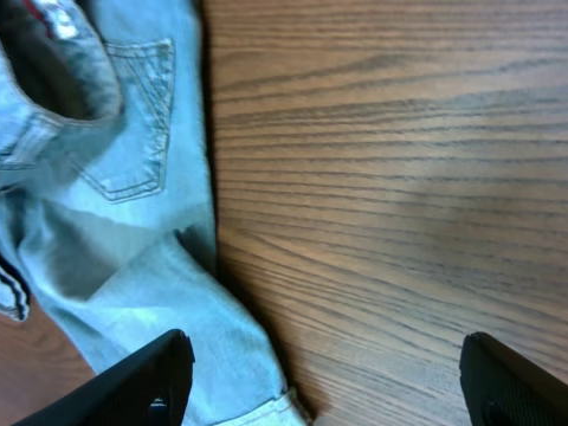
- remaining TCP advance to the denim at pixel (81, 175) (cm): 23.2
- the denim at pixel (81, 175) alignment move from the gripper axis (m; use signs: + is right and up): (-0.208, -0.035)
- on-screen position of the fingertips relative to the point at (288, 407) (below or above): above
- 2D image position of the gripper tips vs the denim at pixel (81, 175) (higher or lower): lower
